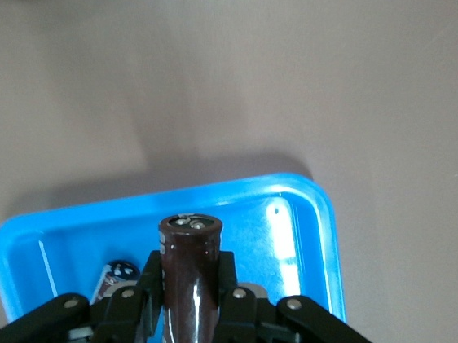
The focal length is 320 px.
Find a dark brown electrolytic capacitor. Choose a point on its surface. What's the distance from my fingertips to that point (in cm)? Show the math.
Where the fingertips would meet: pixel (191, 280), depth ~ 16.4 cm
Dark brown electrolytic capacitor: pixel (189, 235), depth ~ 12.8 cm
Ahead = object depth - fingertip depth = 12.8 - 16.4 = -3.6 cm
Right of the fingertips ~ 0.1 cm
Down from the fingertips ~ -3.2 cm
Total distance = sqrt(ahead**2 + right**2 + down**2) = sqrt((-3.6)**2 + 0.1**2 + (-3.2)**2) = 4.8 cm
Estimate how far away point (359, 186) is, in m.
0.249
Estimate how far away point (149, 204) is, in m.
0.226
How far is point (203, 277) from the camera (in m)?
0.130
